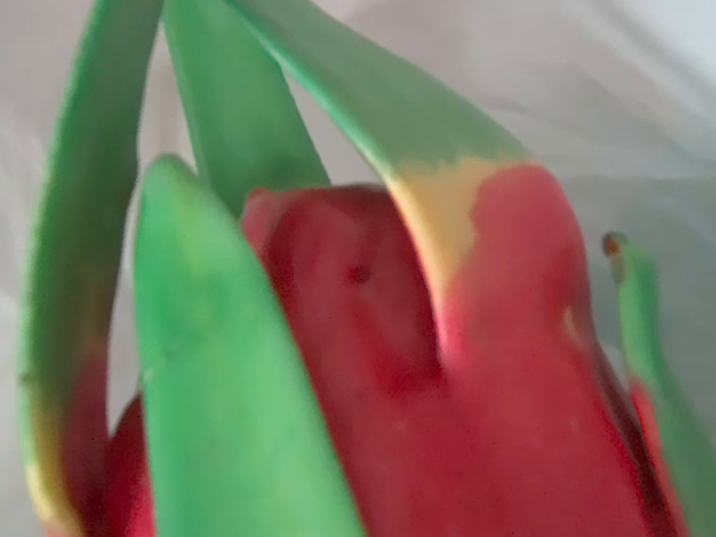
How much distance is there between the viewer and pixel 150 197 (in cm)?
8.1

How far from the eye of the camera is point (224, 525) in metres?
0.067

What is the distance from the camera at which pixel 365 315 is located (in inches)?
2.96

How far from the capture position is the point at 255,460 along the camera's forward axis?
67 millimetres
